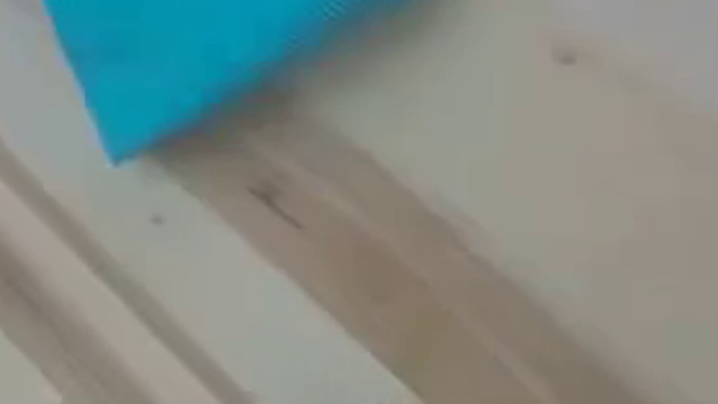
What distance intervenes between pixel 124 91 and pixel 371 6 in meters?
0.072

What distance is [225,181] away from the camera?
22.6 centimetres

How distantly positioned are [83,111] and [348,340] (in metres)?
0.105

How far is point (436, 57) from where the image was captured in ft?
0.656

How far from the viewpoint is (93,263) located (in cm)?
24.8

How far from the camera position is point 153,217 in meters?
0.237

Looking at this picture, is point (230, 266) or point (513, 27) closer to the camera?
point (513, 27)

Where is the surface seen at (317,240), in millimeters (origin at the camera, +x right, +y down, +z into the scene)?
(-11, 10, 216)

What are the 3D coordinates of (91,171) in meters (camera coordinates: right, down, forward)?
(-0.080, -0.009, 0.245)

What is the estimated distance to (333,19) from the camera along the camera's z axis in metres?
0.204

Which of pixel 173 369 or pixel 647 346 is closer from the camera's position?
pixel 647 346

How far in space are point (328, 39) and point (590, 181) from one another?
71mm

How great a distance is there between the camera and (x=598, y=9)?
0.185 m

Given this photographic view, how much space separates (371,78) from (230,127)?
0.138 feet

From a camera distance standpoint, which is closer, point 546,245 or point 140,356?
point 546,245

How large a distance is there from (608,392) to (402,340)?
0.049 meters

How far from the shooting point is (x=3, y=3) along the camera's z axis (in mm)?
254

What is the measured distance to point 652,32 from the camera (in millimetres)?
181

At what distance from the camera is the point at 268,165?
22.0 centimetres

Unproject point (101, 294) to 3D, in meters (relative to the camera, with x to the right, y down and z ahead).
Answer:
(-0.079, 0.028, 0.247)

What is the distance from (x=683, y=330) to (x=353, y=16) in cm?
10.2
